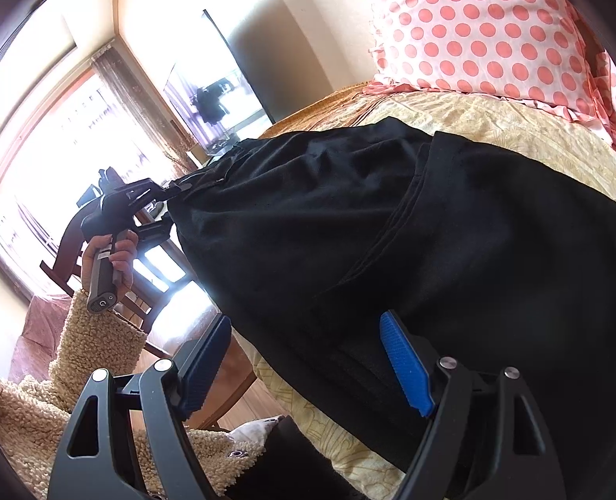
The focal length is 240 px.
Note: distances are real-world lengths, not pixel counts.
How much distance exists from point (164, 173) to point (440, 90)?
378.3cm

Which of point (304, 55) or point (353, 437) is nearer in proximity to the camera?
point (353, 437)

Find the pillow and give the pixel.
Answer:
[483,48]

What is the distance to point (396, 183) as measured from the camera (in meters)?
0.17

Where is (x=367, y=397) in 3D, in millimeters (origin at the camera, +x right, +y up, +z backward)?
(27, -68, -95)

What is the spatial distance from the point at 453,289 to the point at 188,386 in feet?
0.40

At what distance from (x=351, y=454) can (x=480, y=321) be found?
9.0cm

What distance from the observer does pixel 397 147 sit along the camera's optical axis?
0.617 ft

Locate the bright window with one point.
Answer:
[63,161]

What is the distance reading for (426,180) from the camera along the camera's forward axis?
0.461 ft

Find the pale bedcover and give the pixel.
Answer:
(523, 126)

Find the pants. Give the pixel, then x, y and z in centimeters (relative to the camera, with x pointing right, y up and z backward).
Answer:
(346, 232), at (2.5, 1.2, -16.0)

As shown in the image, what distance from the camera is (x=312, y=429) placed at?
0.10 m

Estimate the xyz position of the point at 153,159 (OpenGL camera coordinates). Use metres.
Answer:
(-2.295, 1.354, -2.905)

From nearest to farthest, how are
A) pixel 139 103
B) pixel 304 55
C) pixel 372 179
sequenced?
pixel 372 179
pixel 304 55
pixel 139 103

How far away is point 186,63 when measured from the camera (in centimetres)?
228.5

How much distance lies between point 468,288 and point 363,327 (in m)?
0.06

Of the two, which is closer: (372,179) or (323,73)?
(372,179)

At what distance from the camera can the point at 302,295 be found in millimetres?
138

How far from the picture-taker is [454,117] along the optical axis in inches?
9.24

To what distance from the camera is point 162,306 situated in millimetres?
655
